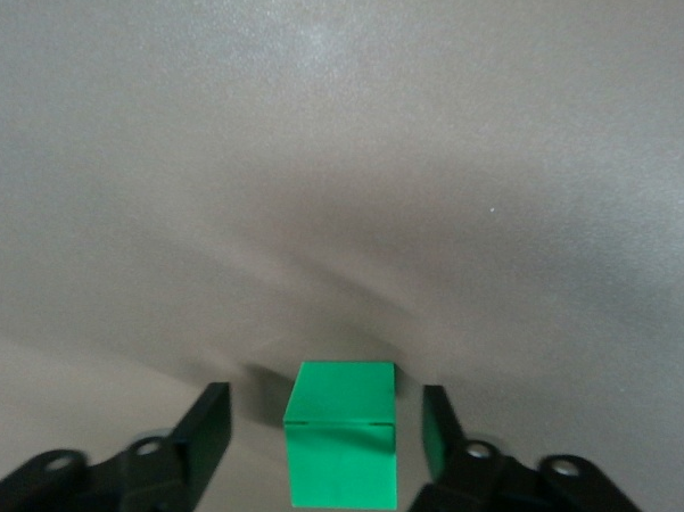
how far is the surface at 524,181 from the surface at 503,125 in real life
Tell me briefly.
Roughly 1.8cm in a straight line.

Looking at this photo, what's the depth of the surface at 497,262? Tell me briefly.
The depth is 13.7cm.

Tell me whether the surface at 637,364 is closer to the camera than the surface at 230,504. True or false?
true

Find the distance between the surface at 105,122 and the camera. Tell me briefly.
13.7cm or so.

Report the depth value at the surface at 570,208. Tell me briefly.
Maybe 13.0cm.

The surface at 105,122 to the surface at 637,364, how far? Tell me briefly.
Straight line: 18.7cm.

Camera distance of the surface at 524,181? Tell me briefly.
About 12.9cm.

